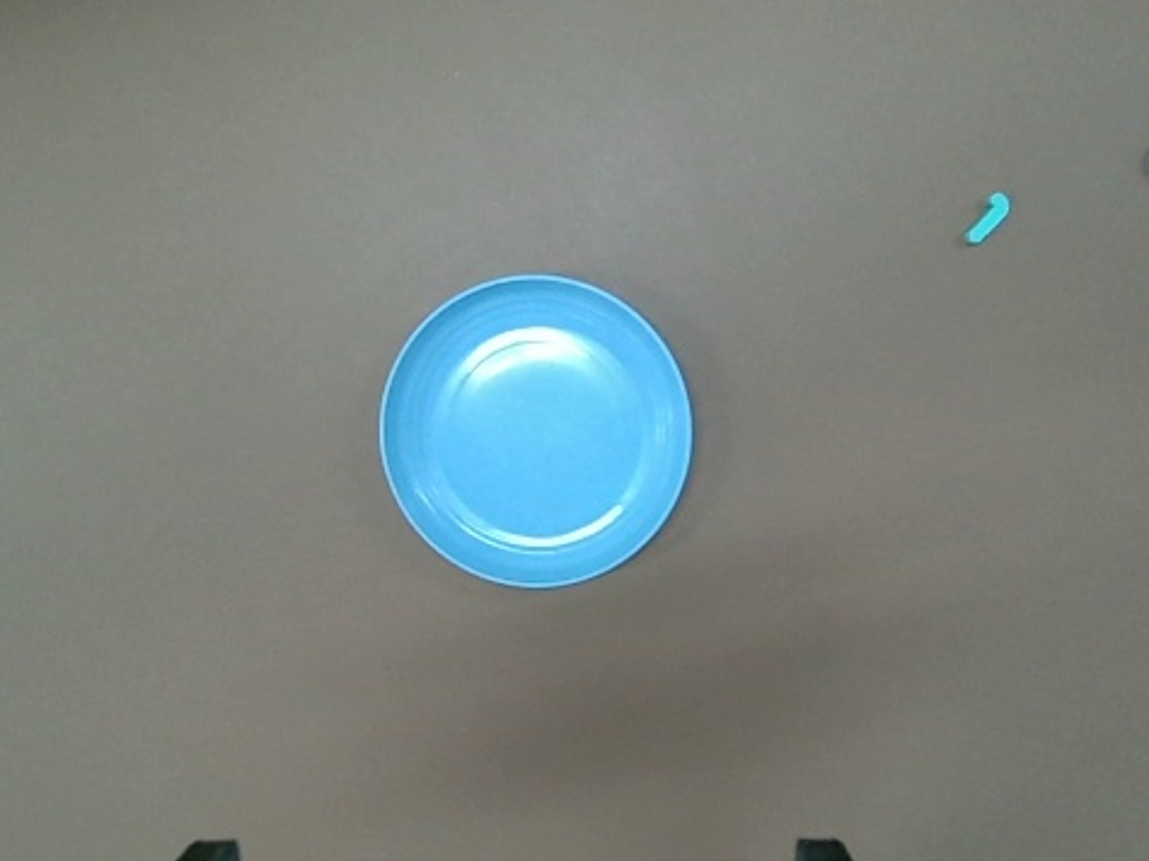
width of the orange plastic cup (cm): Not in this picture.
camera depth of the blue plate (cm): 61.0
